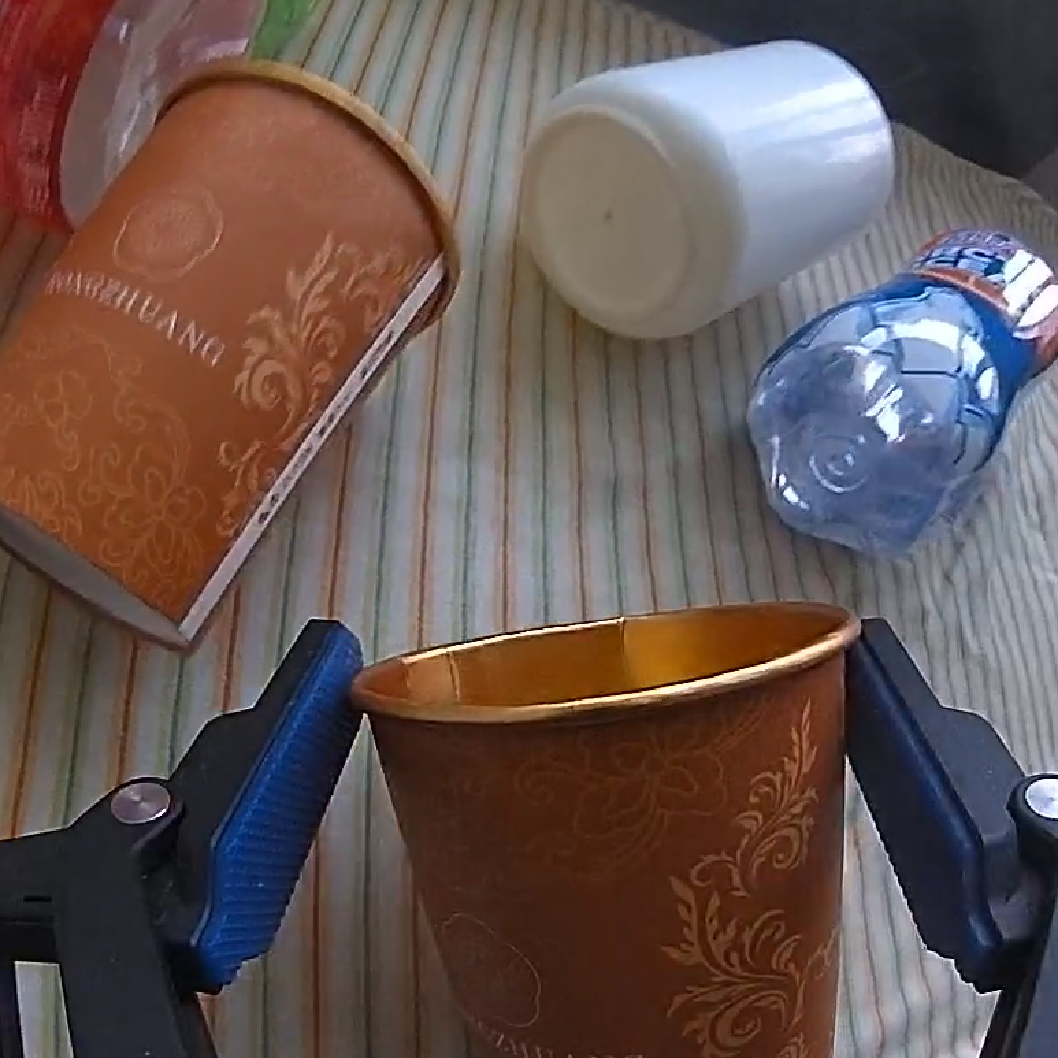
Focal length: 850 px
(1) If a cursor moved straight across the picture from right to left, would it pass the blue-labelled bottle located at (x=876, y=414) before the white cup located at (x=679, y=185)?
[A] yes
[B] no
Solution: [A]
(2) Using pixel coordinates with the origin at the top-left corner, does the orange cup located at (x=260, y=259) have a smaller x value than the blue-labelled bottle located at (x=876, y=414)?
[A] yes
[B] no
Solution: [A]
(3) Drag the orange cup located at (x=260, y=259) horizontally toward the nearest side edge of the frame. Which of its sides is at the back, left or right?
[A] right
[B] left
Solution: [A]
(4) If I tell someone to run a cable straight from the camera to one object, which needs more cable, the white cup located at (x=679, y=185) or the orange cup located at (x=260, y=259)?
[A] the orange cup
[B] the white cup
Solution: [B]
